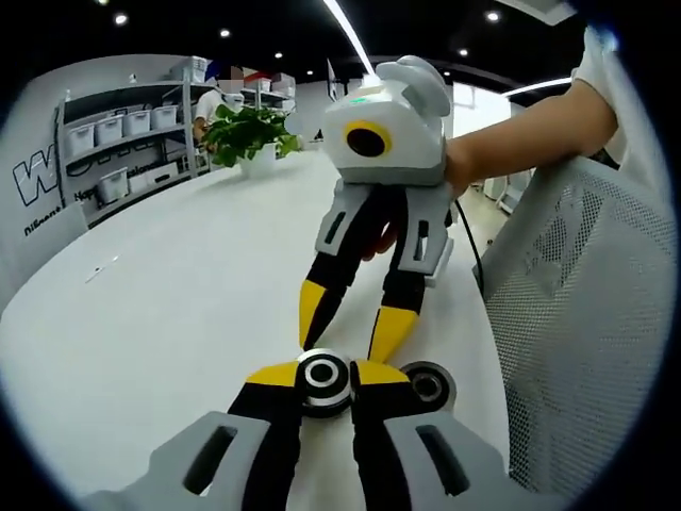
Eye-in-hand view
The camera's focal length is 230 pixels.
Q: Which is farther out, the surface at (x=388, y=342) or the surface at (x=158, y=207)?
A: My answer is the surface at (x=158, y=207).
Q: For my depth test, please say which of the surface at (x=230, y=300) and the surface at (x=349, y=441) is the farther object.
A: I think the surface at (x=230, y=300).
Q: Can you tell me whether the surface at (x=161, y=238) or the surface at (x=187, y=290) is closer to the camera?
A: The surface at (x=187, y=290) is nearer.
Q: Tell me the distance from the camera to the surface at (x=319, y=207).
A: I'd say 0.432 m.
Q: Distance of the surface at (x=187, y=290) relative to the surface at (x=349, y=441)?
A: My estimate is 0.222 m.
